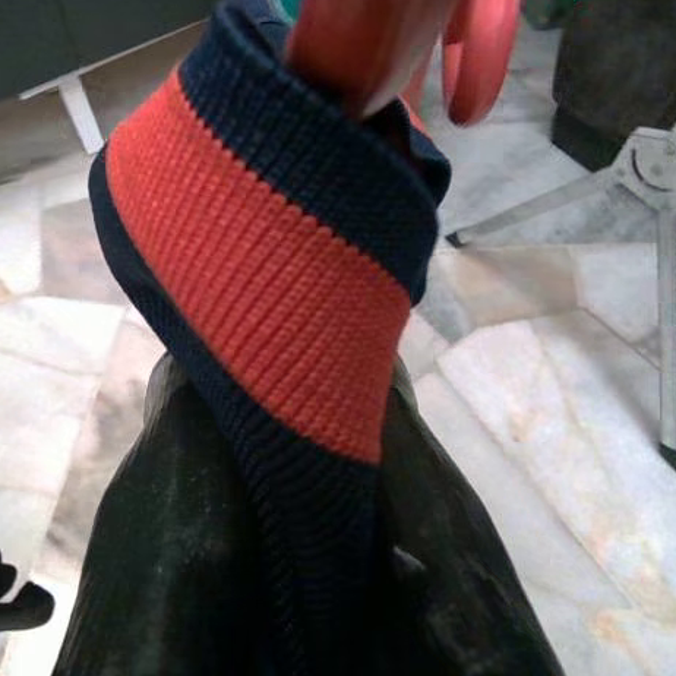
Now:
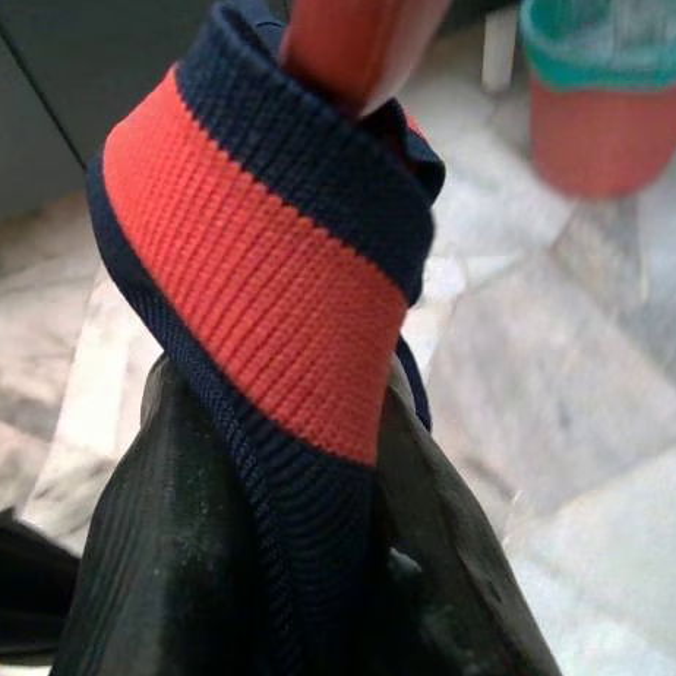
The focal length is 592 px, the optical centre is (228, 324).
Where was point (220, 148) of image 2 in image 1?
moved
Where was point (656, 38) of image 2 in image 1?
hidden
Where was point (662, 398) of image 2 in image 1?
[418, 332]
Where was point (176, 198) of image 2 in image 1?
moved
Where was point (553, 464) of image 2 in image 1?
hidden
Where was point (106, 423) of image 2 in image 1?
out of view
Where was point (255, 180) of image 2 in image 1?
moved
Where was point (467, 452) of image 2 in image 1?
hidden
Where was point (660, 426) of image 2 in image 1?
[419, 356]
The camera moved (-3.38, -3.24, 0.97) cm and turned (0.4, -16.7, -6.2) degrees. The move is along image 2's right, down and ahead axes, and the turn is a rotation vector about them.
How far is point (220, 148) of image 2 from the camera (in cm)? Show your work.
Match in image 1: it moved, so can't triangulate
Depth: about 5.6 cm
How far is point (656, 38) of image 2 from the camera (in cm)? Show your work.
Match in image 1: hidden, so can't triangulate
Depth: about 77.2 cm
